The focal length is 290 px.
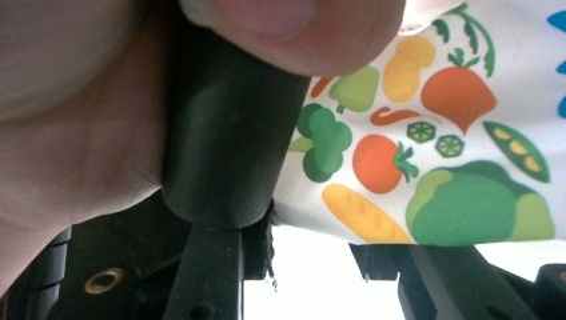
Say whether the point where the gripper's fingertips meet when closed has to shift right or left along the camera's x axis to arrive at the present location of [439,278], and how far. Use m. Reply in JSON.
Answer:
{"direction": "right", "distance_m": 0.023}

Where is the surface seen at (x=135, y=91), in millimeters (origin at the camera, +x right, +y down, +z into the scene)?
(-33, -15, 65)

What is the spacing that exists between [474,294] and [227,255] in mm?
49

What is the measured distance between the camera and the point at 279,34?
1.77 inches

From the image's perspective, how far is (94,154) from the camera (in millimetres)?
66

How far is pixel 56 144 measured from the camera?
60mm

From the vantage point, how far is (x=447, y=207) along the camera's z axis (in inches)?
2.52

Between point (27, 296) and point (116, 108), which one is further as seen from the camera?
point (27, 296)

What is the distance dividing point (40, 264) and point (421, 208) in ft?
0.593

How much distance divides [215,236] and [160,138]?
0.026 m

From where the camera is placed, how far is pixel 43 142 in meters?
0.059

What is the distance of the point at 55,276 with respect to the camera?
15.3 centimetres

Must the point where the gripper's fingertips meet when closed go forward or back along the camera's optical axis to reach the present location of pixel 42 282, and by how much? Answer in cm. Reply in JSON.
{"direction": "forward", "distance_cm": 3.6}

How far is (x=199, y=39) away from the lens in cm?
6.1

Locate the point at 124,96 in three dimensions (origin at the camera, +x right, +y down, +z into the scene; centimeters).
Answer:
(-3.5, -1.4, 6.4)

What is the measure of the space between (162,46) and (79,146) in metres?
0.029

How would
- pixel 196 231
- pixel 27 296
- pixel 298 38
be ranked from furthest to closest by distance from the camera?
pixel 27 296
pixel 196 231
pixel 298 38

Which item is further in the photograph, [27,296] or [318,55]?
[27,296]

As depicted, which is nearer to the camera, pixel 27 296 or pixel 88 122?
pixel 88 122

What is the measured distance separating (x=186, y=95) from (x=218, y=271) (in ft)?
0.117

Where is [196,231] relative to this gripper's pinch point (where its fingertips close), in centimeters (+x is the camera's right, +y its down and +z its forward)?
(-3.0, 1.1, -4.1)

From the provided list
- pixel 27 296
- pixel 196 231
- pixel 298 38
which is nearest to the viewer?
pixel 298 38

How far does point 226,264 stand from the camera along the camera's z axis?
2.40 inches

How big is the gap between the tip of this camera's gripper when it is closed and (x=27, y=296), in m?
0.155

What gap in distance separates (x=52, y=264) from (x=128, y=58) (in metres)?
0.147

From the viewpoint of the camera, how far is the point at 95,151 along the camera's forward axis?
0.066 metres

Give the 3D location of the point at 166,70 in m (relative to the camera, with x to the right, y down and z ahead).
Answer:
(-0.027, -0.021, 0.067)
